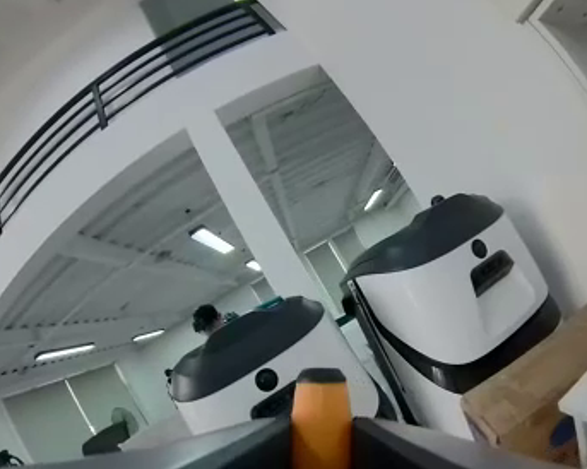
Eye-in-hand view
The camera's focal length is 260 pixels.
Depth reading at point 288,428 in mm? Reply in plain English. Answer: From the viewpoint of this photo, point 288,428 is 85mm away.
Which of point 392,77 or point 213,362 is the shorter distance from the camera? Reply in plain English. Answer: Comparing point 392,77 and point 213,362, the smaller distance from the camera belongs to point 213,362.
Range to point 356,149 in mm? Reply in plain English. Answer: Along the camera's viewing axis, point 356,149 is 3741mm out.
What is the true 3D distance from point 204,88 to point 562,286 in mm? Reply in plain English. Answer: The distance from point 204,88 to point 562,286 is 2243mm.
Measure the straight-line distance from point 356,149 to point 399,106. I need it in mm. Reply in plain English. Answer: Point 356,149 and point 399,106 sit about 2656mm from each other.
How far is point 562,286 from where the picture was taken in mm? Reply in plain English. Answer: Looking through the camera, point 562,286 is about 642mm away.
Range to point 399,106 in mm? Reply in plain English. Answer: The distance from the camera to point 399,106 is 1189mm.
